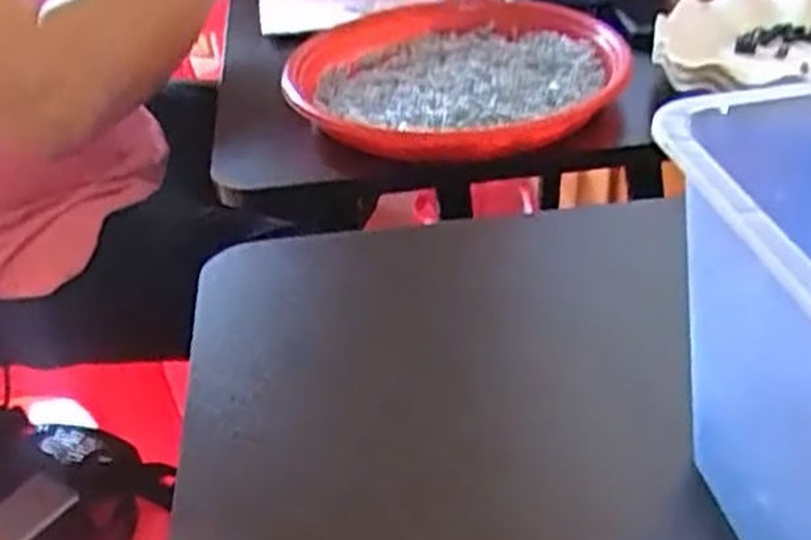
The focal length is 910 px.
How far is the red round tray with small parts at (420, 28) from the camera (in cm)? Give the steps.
Opposite edges: (281, 79), (629, 79)
Physical size ≈ 25.3 cm
Apparent size = 629 − 281 = 348 px
Distance = focal length × physical size ÷ apparent size = 910 × 25.3 ÷ 348 = 66.2 cm
